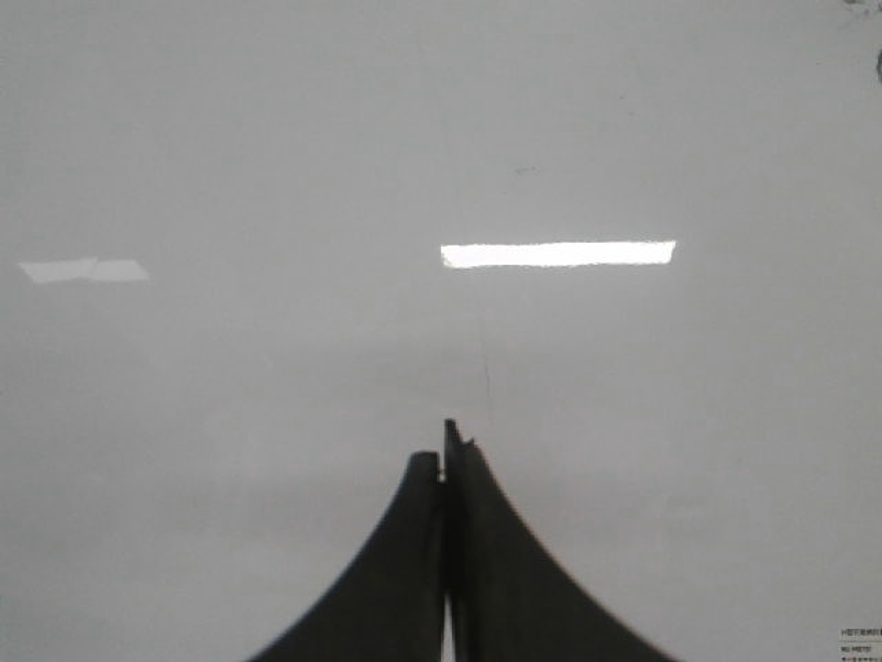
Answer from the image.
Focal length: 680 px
(1) Could you estimate how far the small printed label is from the fingertips of the gripper? No need to be exact. Say it as you would aloud.
Solution: two hundred ninety-five millimetres
